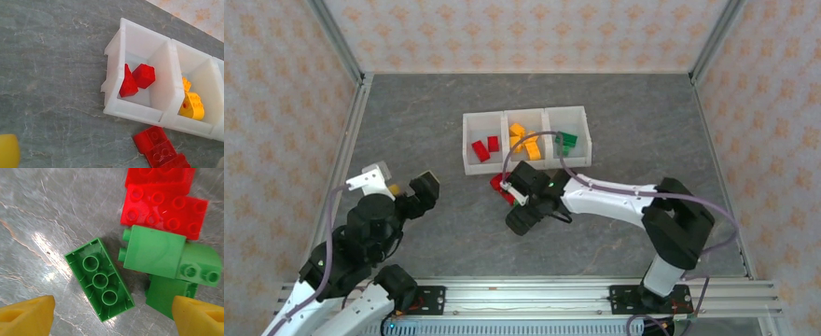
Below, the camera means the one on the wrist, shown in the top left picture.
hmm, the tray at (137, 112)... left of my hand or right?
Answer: Right.
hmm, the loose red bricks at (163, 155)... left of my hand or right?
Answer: Right.
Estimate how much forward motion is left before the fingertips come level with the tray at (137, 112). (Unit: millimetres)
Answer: 233 mm.
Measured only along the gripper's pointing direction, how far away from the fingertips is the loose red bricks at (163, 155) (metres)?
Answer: 0.199 m.
